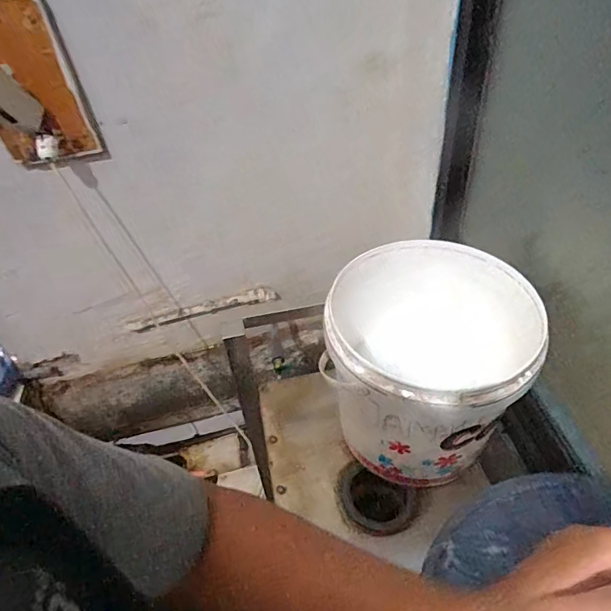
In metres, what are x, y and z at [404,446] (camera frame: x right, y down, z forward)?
(0.148, 0.212, 0.683)

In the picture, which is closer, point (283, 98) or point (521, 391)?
point (521, 391)

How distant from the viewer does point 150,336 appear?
1.278 m

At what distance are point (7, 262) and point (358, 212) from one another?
0.842 metres

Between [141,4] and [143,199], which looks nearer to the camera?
[141,4]

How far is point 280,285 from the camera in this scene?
1326 mm

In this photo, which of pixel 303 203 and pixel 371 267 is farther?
pixel 303 203

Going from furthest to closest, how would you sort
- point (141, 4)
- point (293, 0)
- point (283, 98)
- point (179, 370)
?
point (179, 370)
point (283, 98)
point (293, 0)
point (141, 4)

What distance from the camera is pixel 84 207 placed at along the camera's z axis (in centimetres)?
97.1

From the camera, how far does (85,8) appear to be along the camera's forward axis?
2.297ft

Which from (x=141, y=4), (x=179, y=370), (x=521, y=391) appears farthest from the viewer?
(x=179, y=370)

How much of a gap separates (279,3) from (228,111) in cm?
26.6

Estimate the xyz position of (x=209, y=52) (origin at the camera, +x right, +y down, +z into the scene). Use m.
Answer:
(-0.176, -0.465, 0.840)

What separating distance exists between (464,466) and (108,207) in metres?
0.893

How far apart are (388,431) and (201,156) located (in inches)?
28.50

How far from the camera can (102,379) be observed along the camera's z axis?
1336 mm

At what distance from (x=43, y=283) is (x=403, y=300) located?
2.786ft

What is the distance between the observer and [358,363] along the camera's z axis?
24.23 inches

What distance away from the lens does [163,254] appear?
3.794ft

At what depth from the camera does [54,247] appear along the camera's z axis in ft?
3.392

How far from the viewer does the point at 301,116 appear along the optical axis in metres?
1.021

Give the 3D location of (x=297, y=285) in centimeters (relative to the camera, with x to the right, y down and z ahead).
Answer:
(-2.3, -6.0, 134.9)

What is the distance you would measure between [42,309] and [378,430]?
91.0cm
